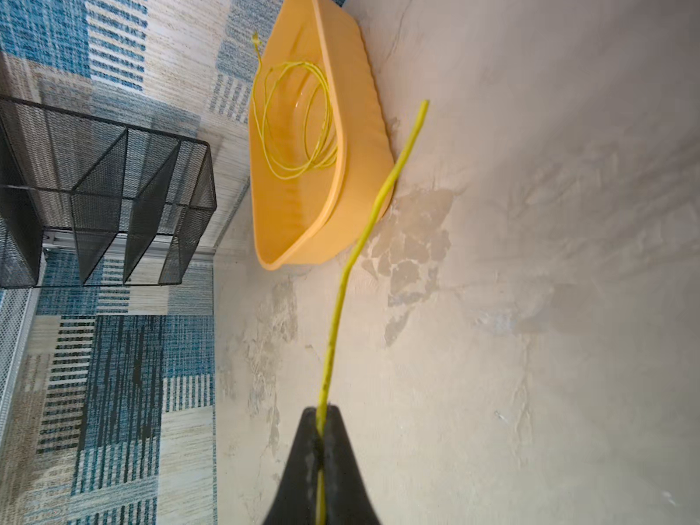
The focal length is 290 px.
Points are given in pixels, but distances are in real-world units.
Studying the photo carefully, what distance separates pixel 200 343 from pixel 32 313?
12.98 inches

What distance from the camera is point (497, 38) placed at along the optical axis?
18.6 centimetres

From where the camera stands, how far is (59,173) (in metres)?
0.480

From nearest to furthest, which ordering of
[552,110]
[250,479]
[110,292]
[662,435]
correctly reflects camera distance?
[662,435]
[552,110]
[250,479]
[110,292]

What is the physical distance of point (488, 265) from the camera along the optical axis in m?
0.181

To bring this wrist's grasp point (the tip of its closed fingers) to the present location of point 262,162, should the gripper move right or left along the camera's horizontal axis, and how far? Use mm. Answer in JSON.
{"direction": "left", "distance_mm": 95}

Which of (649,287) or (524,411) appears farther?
(524,411)

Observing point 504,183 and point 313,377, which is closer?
point 504,183

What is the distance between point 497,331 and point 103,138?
1.976 feet

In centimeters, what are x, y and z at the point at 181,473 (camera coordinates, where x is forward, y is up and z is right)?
(61.1, -42.7, -36.8)

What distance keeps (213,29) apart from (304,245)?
32.2 centimetres

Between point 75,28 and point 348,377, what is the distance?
1.595 ft

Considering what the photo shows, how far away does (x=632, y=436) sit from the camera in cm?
13.1

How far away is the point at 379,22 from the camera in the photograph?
0.274 m

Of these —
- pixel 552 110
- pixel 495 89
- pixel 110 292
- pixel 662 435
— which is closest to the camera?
pixel 662 435

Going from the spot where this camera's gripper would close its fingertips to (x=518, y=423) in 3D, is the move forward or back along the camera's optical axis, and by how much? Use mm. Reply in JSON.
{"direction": "forward", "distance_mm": 69}

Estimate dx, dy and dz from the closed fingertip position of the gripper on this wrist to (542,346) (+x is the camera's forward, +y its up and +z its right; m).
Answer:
(0.063, 0.011, 0.105)

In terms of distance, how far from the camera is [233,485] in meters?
0.501

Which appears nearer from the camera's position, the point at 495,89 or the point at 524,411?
the point at 524,411

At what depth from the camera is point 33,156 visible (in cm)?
43.7

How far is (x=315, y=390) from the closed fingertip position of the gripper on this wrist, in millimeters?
234

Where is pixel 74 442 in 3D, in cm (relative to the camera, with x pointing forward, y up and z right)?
(52.5, -32.9, -53.7)

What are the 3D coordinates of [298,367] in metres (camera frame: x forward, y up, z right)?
(0.347, -0.116, -0.063)

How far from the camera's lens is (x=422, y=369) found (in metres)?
0.210

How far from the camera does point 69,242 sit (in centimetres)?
61.4

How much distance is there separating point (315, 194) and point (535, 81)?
0.712 ft

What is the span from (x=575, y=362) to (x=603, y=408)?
0.018 meters
